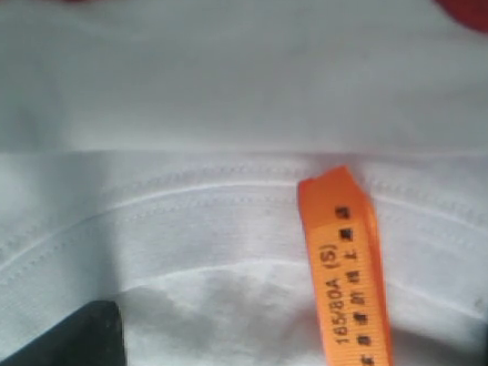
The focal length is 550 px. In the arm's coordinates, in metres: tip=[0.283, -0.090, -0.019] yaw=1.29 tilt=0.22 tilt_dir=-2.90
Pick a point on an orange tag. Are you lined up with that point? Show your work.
Orange tag: pixel (338, 220)
Going straight down, the gripper lands at: (304, 335)
Offset right in the picture ≈ 0.006 m
Offset up in the picture ≈ 0.029 m
Picture right, in the arm's axes = (cos(yaw), sin(yaw)) = (cos(1.29), sin(1.29)) = (0.277, 0.961)
Picture up, in the arm's axes = (-sin(yaw), cos(yaw)) = (-0.961, 0.277)
Move = offset right × picture right + offset up × picture up = 0.006 × (0.277, 0.961) + 0.029 × (-0.961, 0.277) = (-0.026, 0.014) m
Target = tip + move = (0.283, -0.090) + (-0.026, 0.014) = (0.257, -0.076) m
Distance to move = √((-0.026)² + 0.014²) = 0.030 m
Lined up (within 0.02 m)? 0.030 ≥ 0.02, so no
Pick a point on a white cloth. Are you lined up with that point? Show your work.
White cloth: pixel (334, 57)
Going straight down, the gripper lands at: (304, 335)
Offset right in the picture ≈ 0.005 m
Offset up in the picture ≈ 0.060 m
Picture right, in the arm's axes = (cos(yaw), sin(yaw)) = (cos(1.29), sin(1.29)) = (0.277, 0.961)
Picture up, in the arm's axes = (-sin(yaw), cos(yaw)) = (-0.961, 0.277)
Move = offset right × picture right + offset up × picture up = 0.005 × (0.277, 0.961) + 0.060 × (-0.961, 0.277) = (-0.056, 0.021) m
Target = tip + move = (0.283, -0.090) + (-0.056, 0.021) = (0.227, -0.069) m
Distance to move = √((-0.056)² + 0.021²) = 0.060 m
Lined up (within 0.02 m)? 0.060 ≥ 0.02, so no
